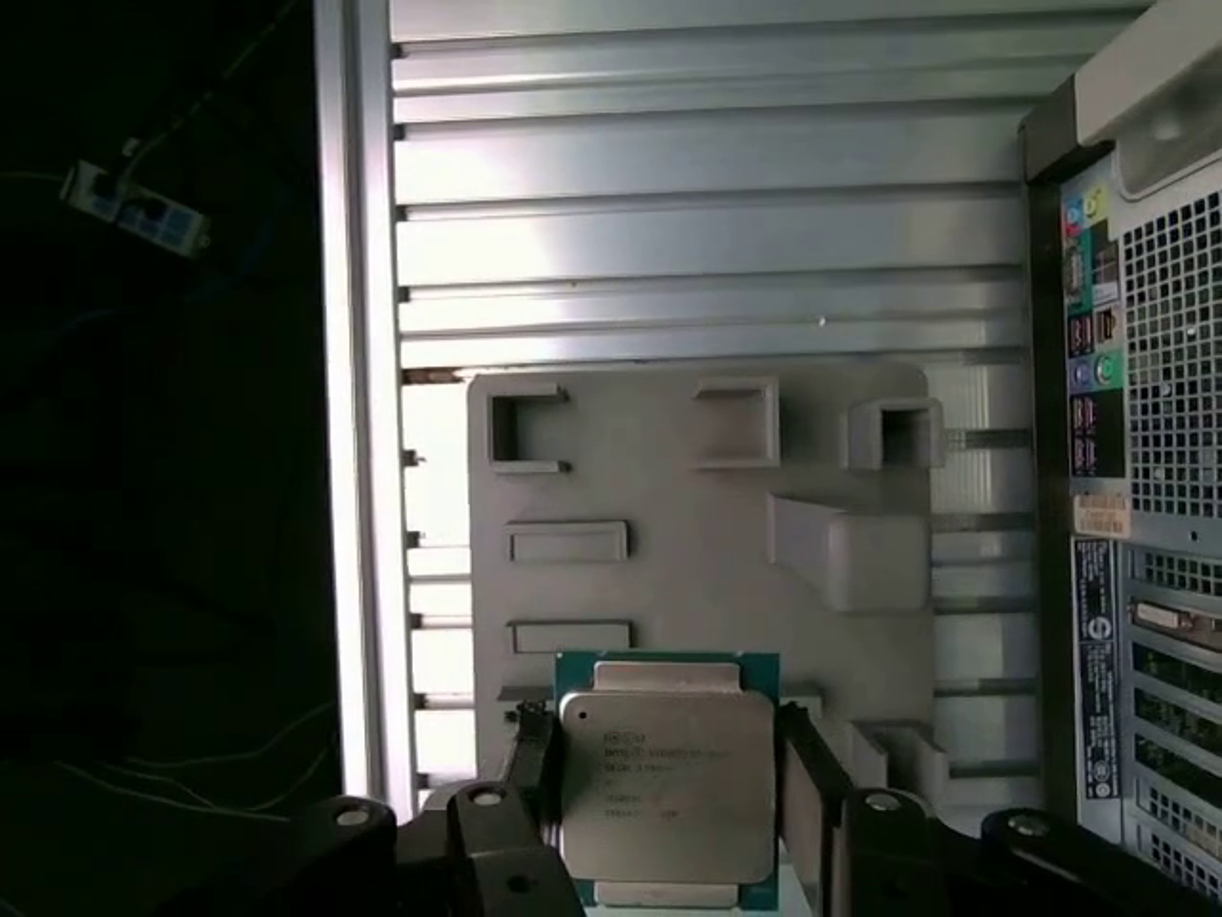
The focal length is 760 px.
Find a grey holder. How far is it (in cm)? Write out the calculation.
Location: (867, 562)
Edge pixels: (839, 612), (853, 514)
Size in pixels = sqrt((853 - 839)**2 + (612 - 514)**2) = 99 px
Real size ~ 2.9 cm
Depth = focal length * real size / size in pixels = 760 * 2.9 / 99 = 22.3 cm
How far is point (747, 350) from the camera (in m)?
0.362
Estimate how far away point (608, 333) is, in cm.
36.5
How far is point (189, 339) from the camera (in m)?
1.199
